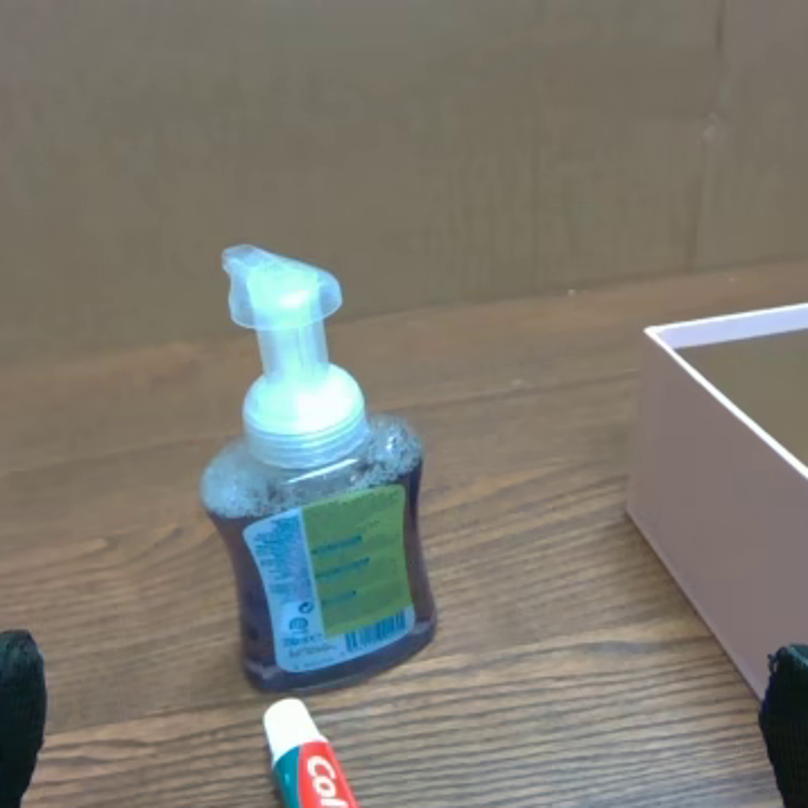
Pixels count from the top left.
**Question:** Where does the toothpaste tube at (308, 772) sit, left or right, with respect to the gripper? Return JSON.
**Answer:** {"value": "left"}

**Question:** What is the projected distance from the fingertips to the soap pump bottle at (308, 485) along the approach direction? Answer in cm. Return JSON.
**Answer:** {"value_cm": 14.4}

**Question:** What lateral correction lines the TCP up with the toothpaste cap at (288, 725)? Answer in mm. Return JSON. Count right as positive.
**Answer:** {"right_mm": -43}

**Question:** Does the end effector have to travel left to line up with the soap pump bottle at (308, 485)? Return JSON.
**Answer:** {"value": true}

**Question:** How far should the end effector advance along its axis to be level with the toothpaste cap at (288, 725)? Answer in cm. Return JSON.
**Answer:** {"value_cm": 11.6}

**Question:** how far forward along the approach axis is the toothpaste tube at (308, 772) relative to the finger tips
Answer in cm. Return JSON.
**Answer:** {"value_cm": 9.5}

